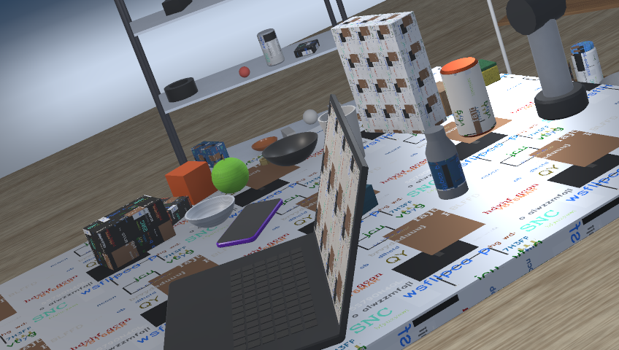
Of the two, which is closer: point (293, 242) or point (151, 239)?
point (293, 242)

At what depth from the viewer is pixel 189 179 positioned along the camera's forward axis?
2006 millimetres

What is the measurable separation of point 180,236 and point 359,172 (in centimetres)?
66.7

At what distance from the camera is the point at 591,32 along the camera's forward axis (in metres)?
5.087

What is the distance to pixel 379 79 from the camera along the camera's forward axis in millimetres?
1976

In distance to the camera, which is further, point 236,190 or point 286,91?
point 286,91

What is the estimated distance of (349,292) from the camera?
4.351 feet

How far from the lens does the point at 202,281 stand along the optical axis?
164.1cm

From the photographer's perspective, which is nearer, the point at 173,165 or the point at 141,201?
the point at 141,201

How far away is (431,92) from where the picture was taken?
1.957 meters

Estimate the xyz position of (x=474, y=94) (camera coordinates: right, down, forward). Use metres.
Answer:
(0.274, -0.133, 1.830)

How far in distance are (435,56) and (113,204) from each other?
5.837 ft

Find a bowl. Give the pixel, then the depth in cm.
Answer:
[211, 211], 192.2 cm

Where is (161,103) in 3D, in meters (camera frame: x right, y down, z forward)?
(-0.530, -0.255, 3.966)

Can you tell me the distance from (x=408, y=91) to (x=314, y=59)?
14.757 feet

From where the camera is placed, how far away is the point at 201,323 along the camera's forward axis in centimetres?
150.5

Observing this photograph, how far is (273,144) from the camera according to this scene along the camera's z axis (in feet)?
6.863

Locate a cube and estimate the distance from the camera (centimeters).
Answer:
(191,181), 201.0 centimeters

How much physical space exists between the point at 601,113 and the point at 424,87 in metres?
0.324
